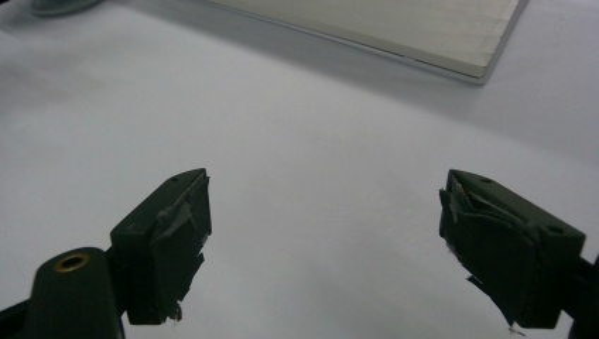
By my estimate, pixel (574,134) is 19.6 cm from the camera.
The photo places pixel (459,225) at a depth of 8.1 cm.
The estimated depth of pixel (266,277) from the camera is 16.6 cm.
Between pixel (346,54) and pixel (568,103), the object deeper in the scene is pixel (346,54).
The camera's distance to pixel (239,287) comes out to 16.5 cm.
